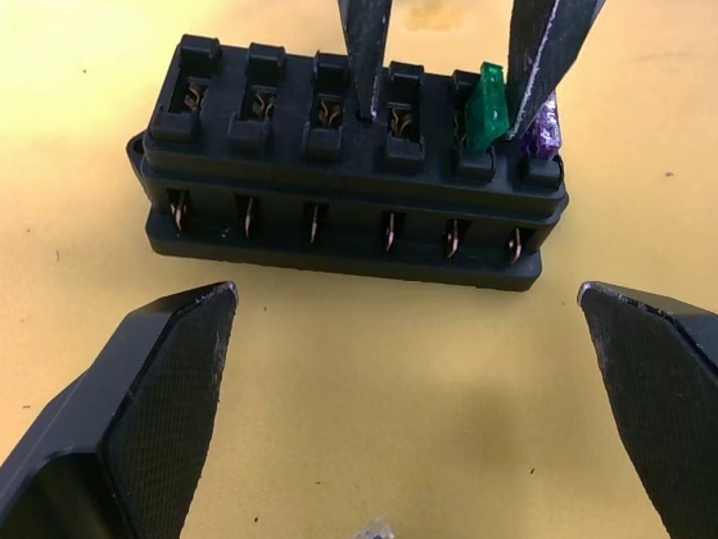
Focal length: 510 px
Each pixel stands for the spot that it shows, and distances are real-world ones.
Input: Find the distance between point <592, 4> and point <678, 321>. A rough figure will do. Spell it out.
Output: Six centimetres
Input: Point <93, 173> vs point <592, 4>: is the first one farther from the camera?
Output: Yes
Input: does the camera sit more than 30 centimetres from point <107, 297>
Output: No
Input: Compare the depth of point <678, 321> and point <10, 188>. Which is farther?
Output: Point <10, 188>
